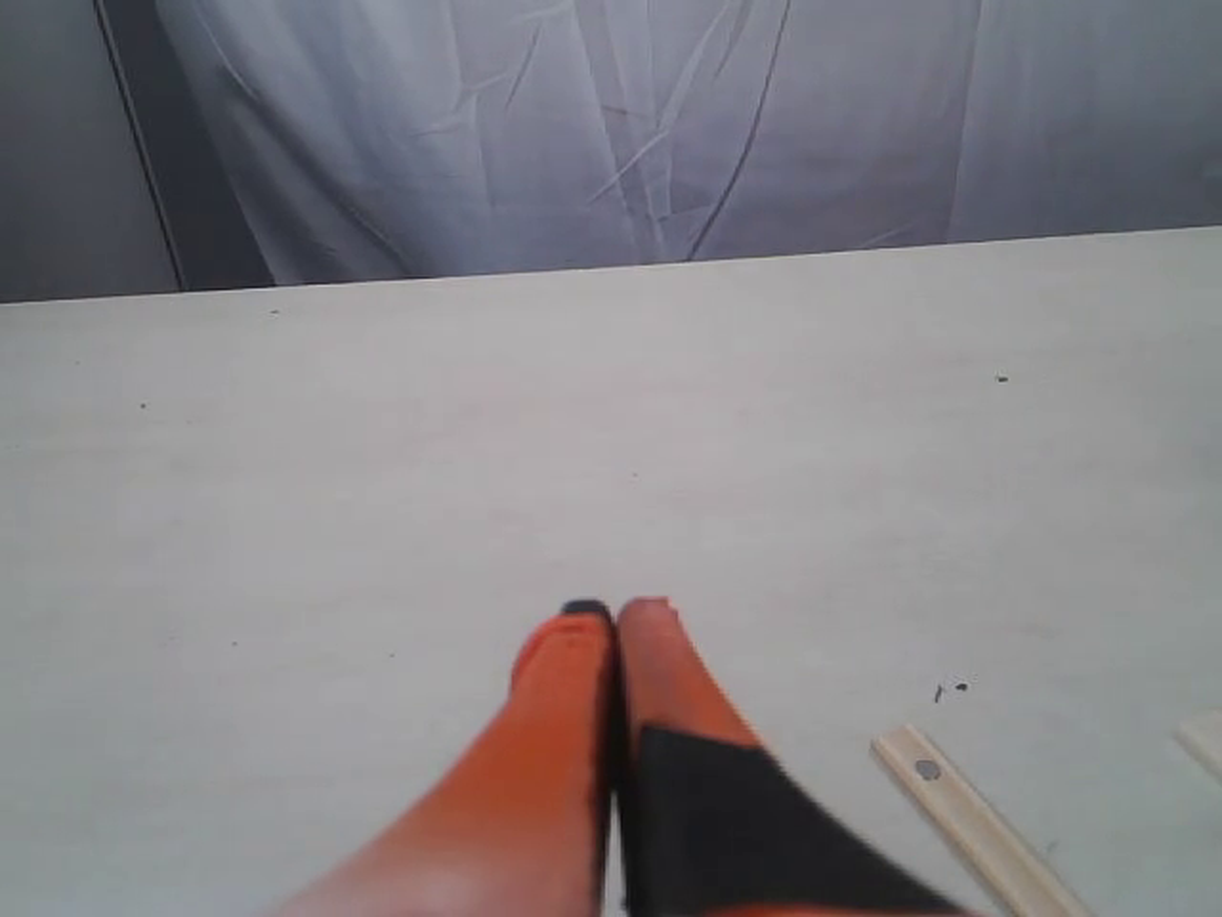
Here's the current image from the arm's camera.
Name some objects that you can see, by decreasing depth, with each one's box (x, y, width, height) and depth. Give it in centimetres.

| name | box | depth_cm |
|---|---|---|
| gray plastic sheet | [158, 0, 1064, 283] | 81.3 |
| wooden stick | [1176, 711, 46, 68] | 32.7 |
| wooden stick | [873, 726, 217, 191] | 28.4 |

